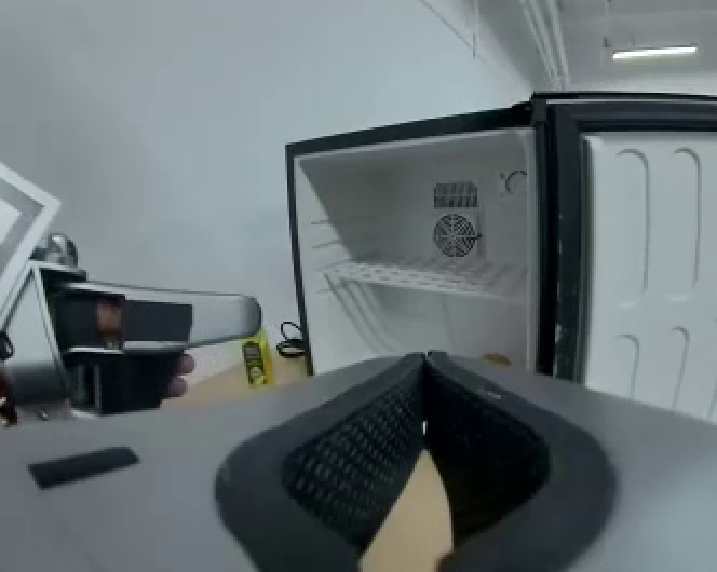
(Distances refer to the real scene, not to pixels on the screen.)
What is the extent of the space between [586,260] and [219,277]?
2.344 feet

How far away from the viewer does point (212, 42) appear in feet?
1.91

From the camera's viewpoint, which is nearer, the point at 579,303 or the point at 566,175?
the point at 566,175

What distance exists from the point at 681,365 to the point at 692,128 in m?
0.24

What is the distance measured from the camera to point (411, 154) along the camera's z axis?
0.39 meters

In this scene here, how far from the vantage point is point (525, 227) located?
46.5cm

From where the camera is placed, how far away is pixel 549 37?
2267mm

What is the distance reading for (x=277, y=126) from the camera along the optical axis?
77.5 centimetres

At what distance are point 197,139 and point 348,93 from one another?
21.14 inches

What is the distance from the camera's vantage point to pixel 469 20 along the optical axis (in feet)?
5.22

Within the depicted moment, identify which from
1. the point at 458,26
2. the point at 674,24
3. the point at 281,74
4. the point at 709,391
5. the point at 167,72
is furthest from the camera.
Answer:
the point at 674,24

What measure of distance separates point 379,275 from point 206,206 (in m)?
0.43

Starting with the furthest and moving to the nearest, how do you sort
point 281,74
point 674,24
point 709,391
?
point 674,24 > point 281,74 > point 709,391

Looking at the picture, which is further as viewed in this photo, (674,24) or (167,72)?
(674,24)

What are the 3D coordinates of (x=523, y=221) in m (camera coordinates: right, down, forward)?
(0.259, -0.093, 0.464)

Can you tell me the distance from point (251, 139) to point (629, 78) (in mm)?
4997

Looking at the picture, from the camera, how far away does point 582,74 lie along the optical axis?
10.365 feet

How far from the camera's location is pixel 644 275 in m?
0.22

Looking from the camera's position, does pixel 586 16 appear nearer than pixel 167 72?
No

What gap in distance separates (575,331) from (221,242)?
0.70 metres

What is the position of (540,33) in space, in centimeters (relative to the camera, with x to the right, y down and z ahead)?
(169.7, -237.0, 215.2)

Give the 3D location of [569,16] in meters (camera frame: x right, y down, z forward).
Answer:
(2.592, -3.328, 2.593)

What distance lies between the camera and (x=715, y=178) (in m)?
0.17
